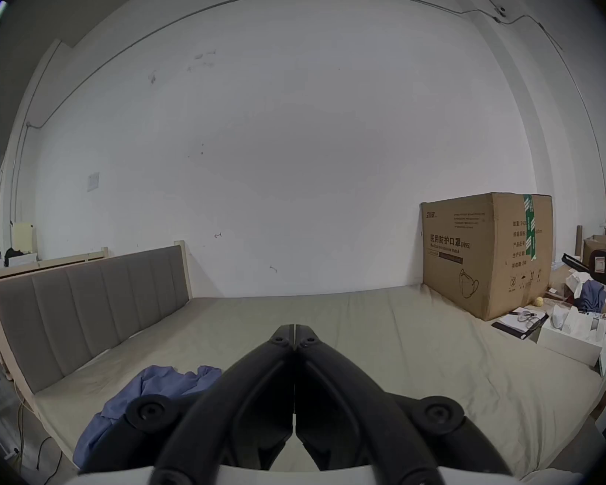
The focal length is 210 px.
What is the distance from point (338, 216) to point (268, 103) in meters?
0.849

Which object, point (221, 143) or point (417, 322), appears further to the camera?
point (221, 143)

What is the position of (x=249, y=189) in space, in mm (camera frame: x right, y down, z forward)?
(-318, -312, 1193)

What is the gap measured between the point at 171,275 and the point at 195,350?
1.989 ft

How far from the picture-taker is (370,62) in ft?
3.515

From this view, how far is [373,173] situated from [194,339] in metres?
1.247

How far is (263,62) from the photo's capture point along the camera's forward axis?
1102mm

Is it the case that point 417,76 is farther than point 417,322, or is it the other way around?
point 417,76

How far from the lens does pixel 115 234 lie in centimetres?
124.9

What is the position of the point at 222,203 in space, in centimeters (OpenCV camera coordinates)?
(-49.2, -23.9, 120.6)

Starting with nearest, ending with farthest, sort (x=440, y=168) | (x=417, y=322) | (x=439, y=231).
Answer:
(x=417, y=322)
(x=439, y=231)
(x=440, y=168)

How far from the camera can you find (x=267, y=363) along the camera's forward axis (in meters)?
0.073

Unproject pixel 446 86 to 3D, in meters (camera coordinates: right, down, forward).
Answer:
(1.110, -1.168, 1.050)

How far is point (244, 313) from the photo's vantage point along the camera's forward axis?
976mm

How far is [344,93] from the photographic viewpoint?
1.111 metres

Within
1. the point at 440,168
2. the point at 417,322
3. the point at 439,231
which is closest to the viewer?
the point at 417,322

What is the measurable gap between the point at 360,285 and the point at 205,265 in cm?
98.0

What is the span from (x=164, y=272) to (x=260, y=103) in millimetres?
1185

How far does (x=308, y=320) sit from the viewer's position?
864 millimetres

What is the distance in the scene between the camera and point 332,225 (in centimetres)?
119.4

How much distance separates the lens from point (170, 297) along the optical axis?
3.310 ft

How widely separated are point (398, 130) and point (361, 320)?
3.722 feet
